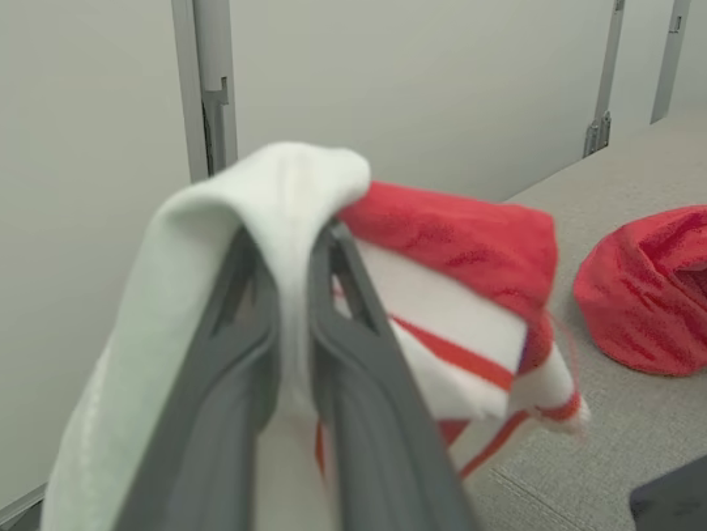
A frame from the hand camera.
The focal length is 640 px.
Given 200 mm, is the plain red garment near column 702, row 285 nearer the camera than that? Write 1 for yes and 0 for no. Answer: 0
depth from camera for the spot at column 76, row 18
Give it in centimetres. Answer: Depth: 58.2 cm.
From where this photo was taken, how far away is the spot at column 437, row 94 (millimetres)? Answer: Around 1049 mm.
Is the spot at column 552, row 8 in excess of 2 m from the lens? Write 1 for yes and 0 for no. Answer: 0
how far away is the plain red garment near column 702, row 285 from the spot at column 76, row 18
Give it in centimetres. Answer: ~58.7 cm
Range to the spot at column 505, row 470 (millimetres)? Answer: 448 mm or so.
